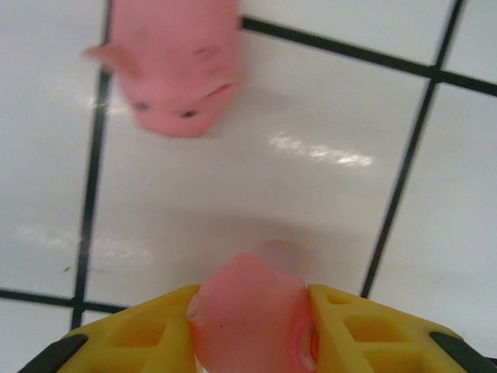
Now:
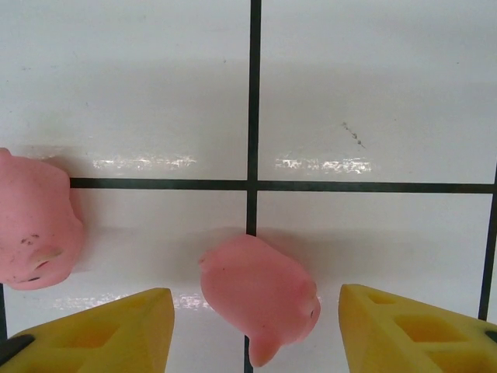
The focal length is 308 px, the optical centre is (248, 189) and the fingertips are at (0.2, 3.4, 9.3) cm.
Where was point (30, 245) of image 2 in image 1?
[203, 61]
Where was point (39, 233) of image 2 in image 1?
[219, 47]
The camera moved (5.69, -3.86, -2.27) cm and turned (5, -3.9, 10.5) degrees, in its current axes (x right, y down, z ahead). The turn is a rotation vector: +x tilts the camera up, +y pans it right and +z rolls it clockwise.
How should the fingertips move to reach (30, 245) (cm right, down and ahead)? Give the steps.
Match in image 1: (203, 61)
Lens distortion: small
Corrected for the turn = (203, 61) rotated by (-5, 3.9, -10.5) degrees = (206, 100)
Parallax in x = 206 - 30 = 176 px
Pixels from centre = 206 - 248 = -42 px
Depth = (focal length * move right - pixels from centre * move ahead) / parallax = (308 * 5.69 - (-42) * (-2.27)) / 176 = (1752.52 - 95.34) / 176 = 1657.18 / 176 = 9.4 cm
Right of the camera = (x - centre x) * depth / focal length = (30 - 248) * 9.4 / 308 = -6.7 cm
Down from the camera = (y - centre y) * depth / focal length = (245 - 189) * 9.4 / 308 = 1.7 cm
From the fingertips = (right, down, depth) - fingertips = (-6.7, 1.7, 9.4) - (0.2, 3.4, 9.3) = (-6.9, -1.7, 0.1) cm
Between the fingers? no
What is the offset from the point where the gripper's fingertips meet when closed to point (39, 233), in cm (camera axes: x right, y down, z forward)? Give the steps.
Match in image 1: (219, 47)
Lens distortion: small
Corrected for the turn = (219, 47) rotated by (-5, 3.9, -10.5) degrees = (219, 84)
Parallax in x = 219 - 39 = 180 px
Pixels from centre = 219 - 248 = -29 px
Depth = (focal length * move right - pixels from centre * move ahead) / parallax = (308 * 5.69 - (-29) * (-2.27)) / 180 = (1752.52 - 65.83) / 180 = 1686.69 / 180 = 9.4 cm
Right of the camera = (x - centre x) * depth / focal length = (39 - 248) * 9.4 / 308 = -6.4 cm
Down from the camera = (y - centre y) * depth / focal length = (233 - 189) * 9.4 / 308 = 1.3 cm
From the fingertips = (right, down, depth) - fingertips = (-6.4, 1.3, 9.4) - (0.2, 3.4, 9.3) = (-6.6, -2.1, 0.1) cm
Between the fingers? no
